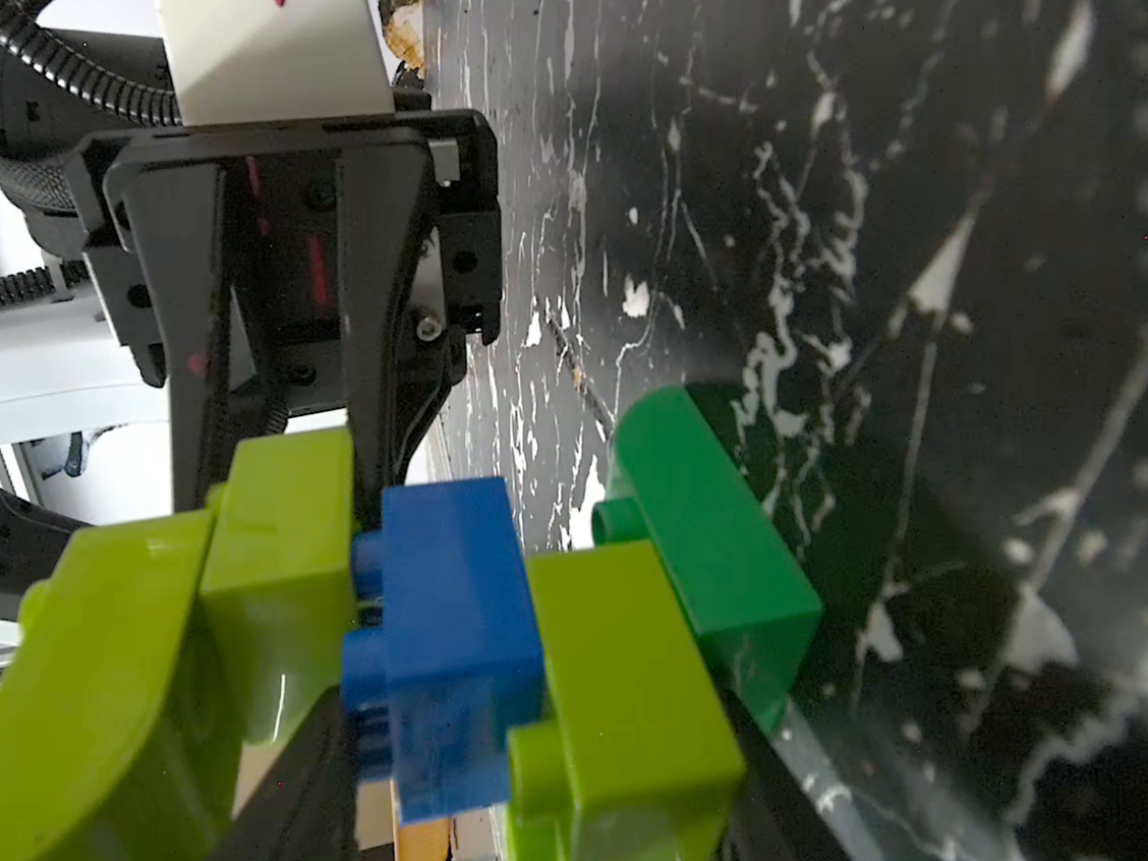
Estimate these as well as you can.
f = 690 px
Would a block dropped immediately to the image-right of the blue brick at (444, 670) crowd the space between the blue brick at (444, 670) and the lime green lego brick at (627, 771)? yes
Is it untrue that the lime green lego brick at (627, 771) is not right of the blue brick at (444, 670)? yes
